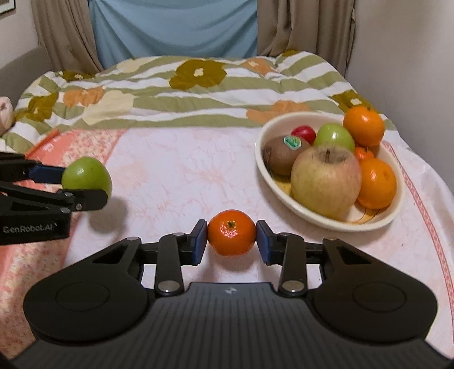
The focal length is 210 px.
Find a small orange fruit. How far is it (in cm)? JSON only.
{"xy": [230, 230], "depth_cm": 13.0}
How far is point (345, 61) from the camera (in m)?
1.110
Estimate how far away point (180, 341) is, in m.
0.036
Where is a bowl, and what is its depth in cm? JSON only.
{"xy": [289, 122], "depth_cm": 28.5}
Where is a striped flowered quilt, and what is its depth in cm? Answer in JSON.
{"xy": [156, 91], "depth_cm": 78.7}
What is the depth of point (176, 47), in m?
1.224
